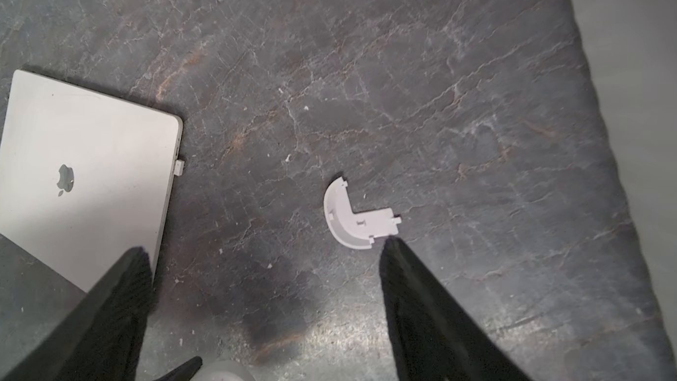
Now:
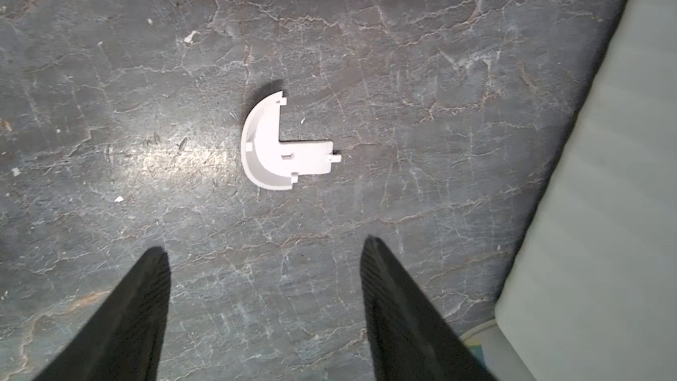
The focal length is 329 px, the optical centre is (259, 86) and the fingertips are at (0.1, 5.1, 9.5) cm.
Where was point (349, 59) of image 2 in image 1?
[379, 149]
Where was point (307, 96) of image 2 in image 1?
[362, 178]
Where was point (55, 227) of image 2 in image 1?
[240, 289]
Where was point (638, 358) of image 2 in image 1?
out of view
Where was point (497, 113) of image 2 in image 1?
[527, 161]
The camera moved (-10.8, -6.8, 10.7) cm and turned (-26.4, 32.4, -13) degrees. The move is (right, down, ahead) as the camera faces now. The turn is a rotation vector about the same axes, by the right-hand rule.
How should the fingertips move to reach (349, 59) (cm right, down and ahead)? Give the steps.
In image 1: (379, 149)
Lens distortion: small
With the camera's turn undone = (379, 149) rotated by (26.4, -32.4, 13) degrees = (186, -5)
Shift in x = 186 - 349 = -163 px
Pixels from centre = 186 - 259 = -73 px
Depth = (focal length * move right - pixels from centre * move ahead) / shift = (329 * (-10.8) - (-73) * 10.7) / (-163) = (-3553.2 - (-781.1)) / (-163) = -2772.1 / (-163) = 17.0 cm
Right of the camera = (x - centre x) * depth / focal length = (349 - 259) * 17.0 / 329 = 4.7 cm
Down from the camera = (y - centre y) * depth / focal length = (59 - 86) * 17.0 / 329 = -1.4 cm
From the fingertips = (right, down, depth) - fingertips = (4.7, -1.4, 17.0) - (0.1, 5.1, 9.5) = (4.6, -6.5, 7.5) cm
Would the fingertips close on that exact spot? no
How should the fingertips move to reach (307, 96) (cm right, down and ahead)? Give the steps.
In image 1: (362, 178)
Lens distortion: small
With the camera's turn undone = (362, 178) rotated by (26.4, -32.4, 13) degrees = (163, 19)
Shift in x = 163 - 307 = -144 px
Pixels from centre = 163 - 259 = -96 px
Depth = (focal length * move right - pixels from centre * move ahead) / shift = (329 * (-10.8) - (-96) * 10.7) / (-144) = (-3553.2 - (-1027.2)) / (-144) = -2526 / (-144) = 17.5 cm
Right of the camera = (x - centre x) * depth / focal length = (307 - 259) * 17.5 / 329 = 2.6 cm
Down from the camera = (y - centre y) * depth / focal length = (96 - 86) * 17.5 / 329 = 0.5 cm
From the fingertips = (right, down, depth) - fingertips = (2.6, 0.5, 17.5) - (0.1, 5.1, 9.5) = (2.5, -4.6, 8.0) cm
Would the fingertips close on that exact spot? no
